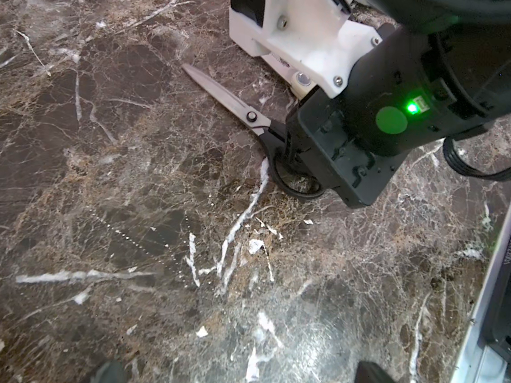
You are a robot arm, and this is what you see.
Give the distance from the end effector fingertips to the metal rail at (493, 358). No need to be exact. Tell me briefly.
275 millimeters, roughly.
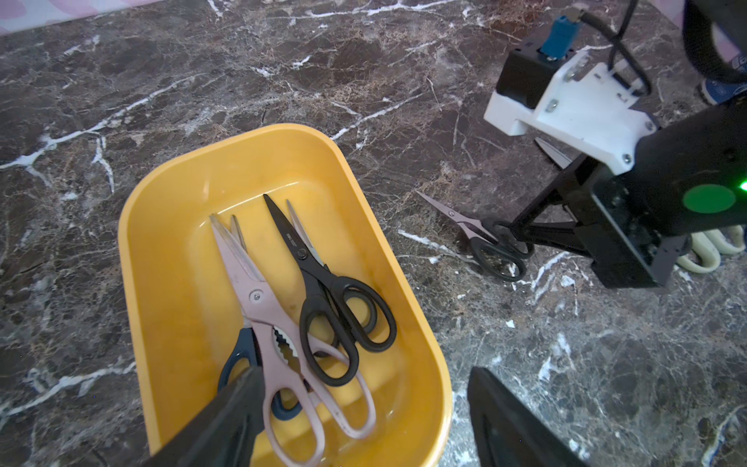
Give the distance from the end effector fingertips to the pink scissors at (259, 299). No need to be exact. Tell me briefly.
146 millimeters, roughly.
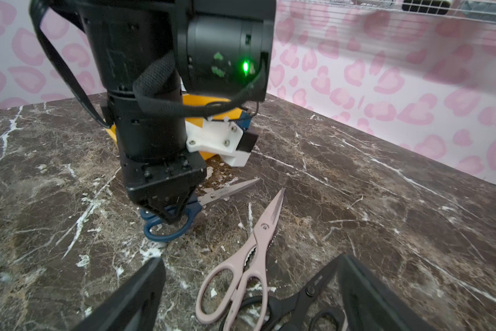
Give the distance from the end effector fingertips to the pink scissors at (255, 247). No need to be exact. Tell me briefly.
157 millimeters, roughly.
